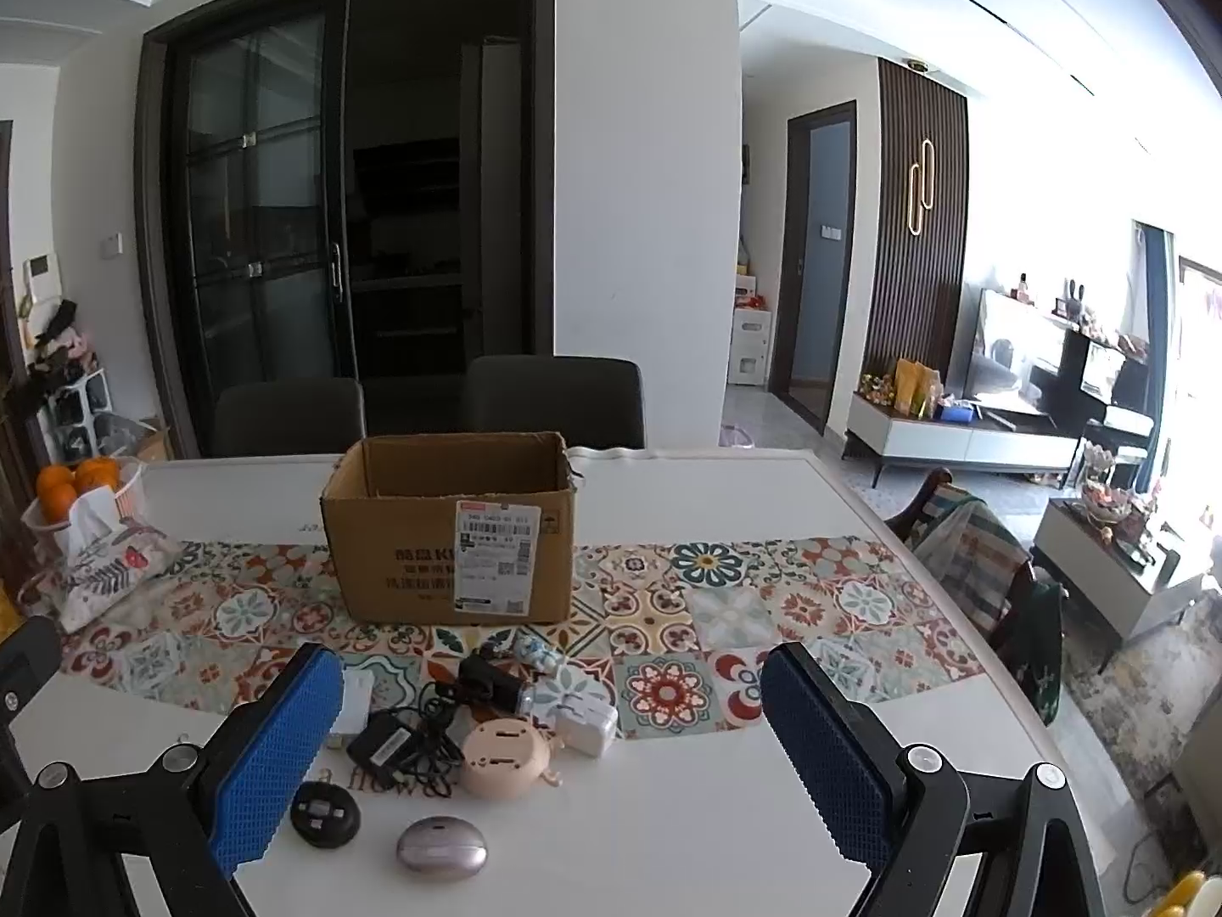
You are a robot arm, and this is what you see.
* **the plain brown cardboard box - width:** 9.3 in
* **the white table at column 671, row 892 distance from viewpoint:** 11.1 in
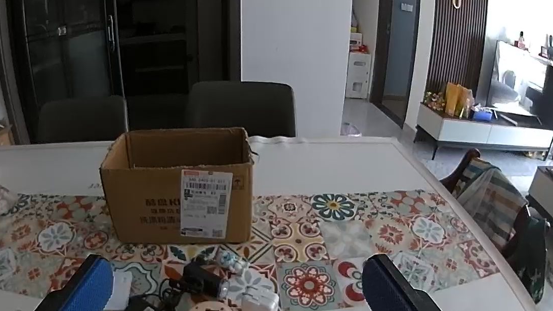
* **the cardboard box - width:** 9.1 in
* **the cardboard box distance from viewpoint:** 18.2 in
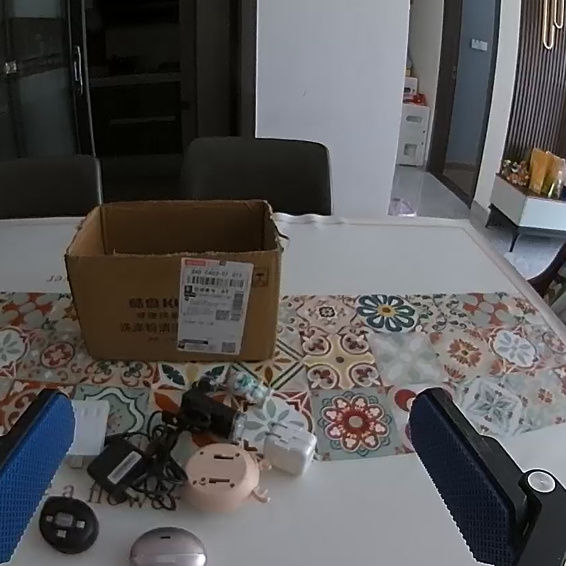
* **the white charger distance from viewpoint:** 14.0 in
